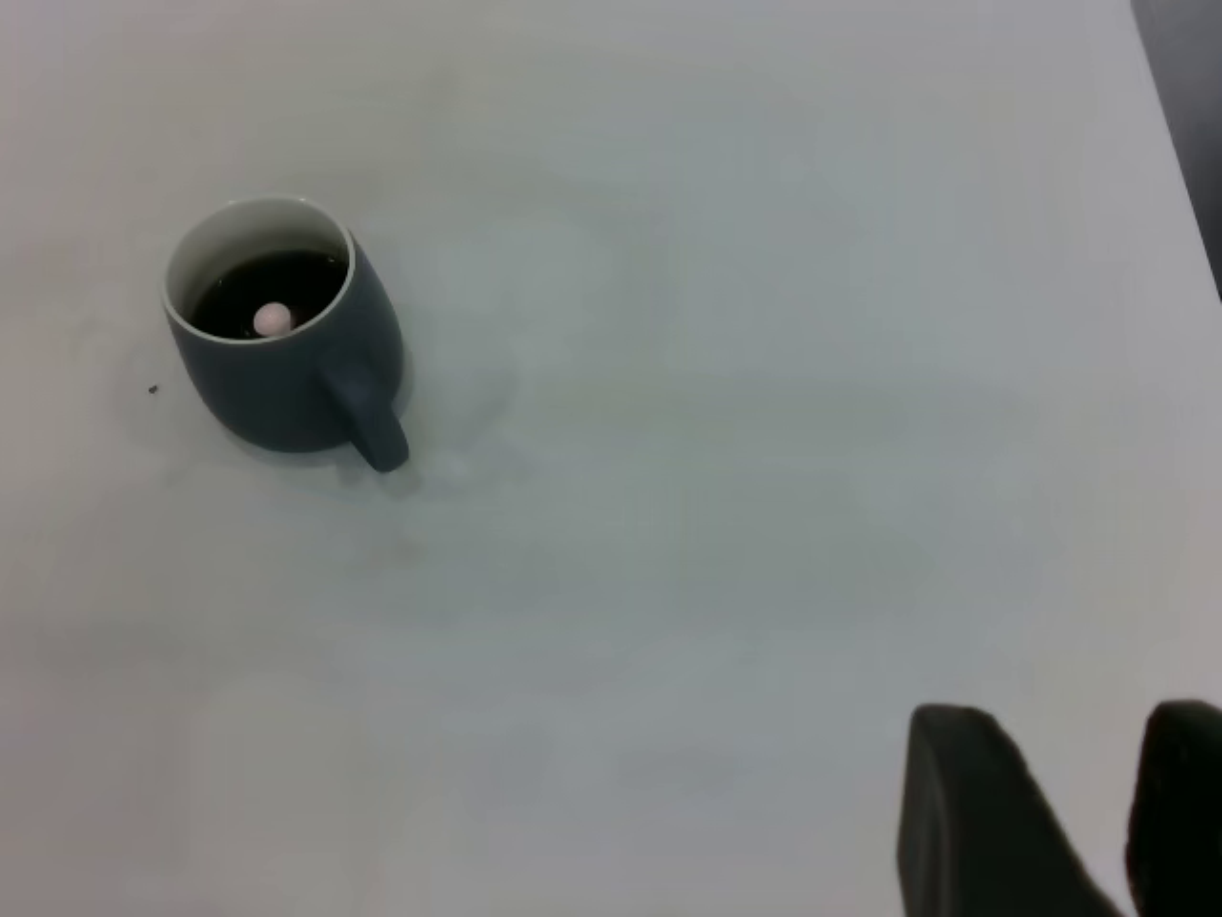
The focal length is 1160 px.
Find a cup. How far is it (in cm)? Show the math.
Location: (312, 390)
Endpoints: (223, 206), (341, 442)
Apparent span = √((341 − 223)² + (442 − 206)²) = 264 px
True span ≈ 11.6 cm
Distance from the camera = focal length × true span / apparent span = 1160 × 11.6 / 264 = 51.0 cm
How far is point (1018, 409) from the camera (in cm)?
56.0
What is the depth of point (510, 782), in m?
0.467
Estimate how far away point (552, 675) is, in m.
0.490
